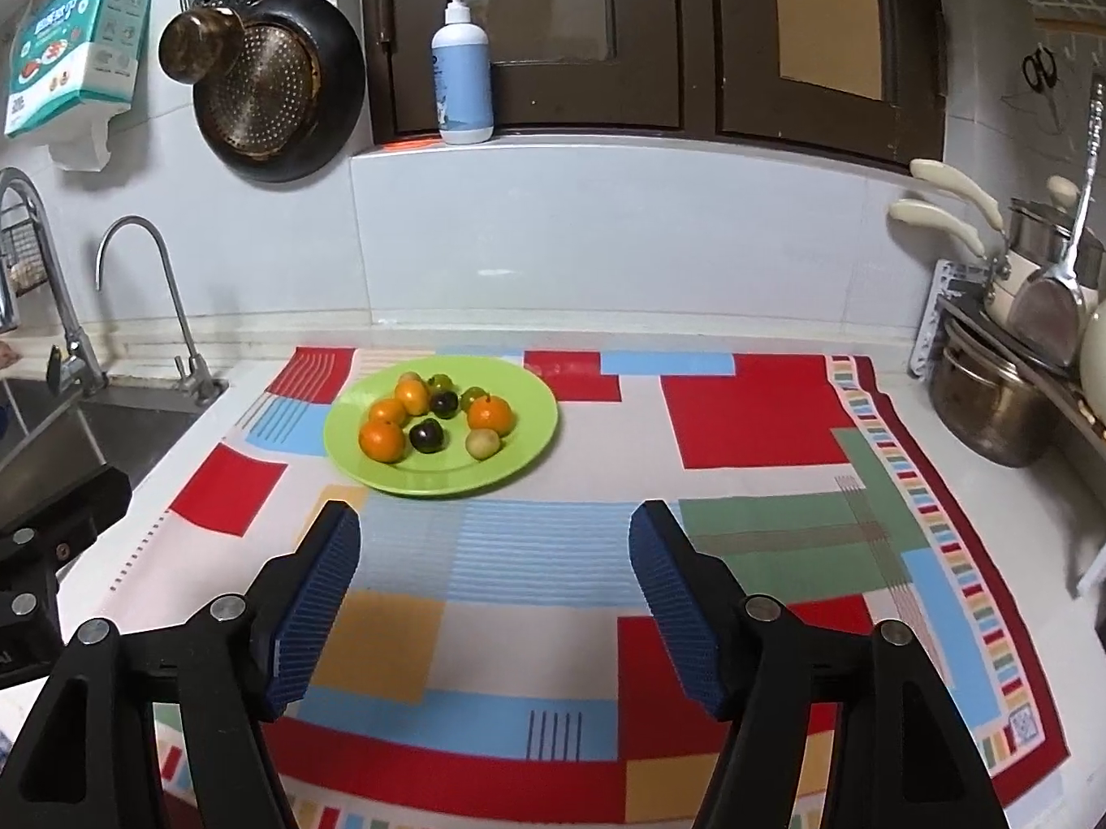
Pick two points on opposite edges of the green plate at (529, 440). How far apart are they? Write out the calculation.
Real size ≈ 21.7 cm
Opposite edges: (324, 427), (558, 427)
Size in pixels = 558 − 324 = 234 px
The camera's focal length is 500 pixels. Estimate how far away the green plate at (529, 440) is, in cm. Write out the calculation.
Distance from the camera = focal length × real size ÷ size in pixels = 500 × 21.7 ÷ 234 = 46.4 cm
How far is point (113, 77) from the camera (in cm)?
39.0
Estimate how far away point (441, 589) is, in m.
0.312
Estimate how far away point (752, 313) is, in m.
0.520
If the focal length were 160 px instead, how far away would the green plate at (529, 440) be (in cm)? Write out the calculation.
Distance from the camera = focal length × real size ÷ size in pixels = 160 × 21.7 ÷ 234 = 14.8 cm
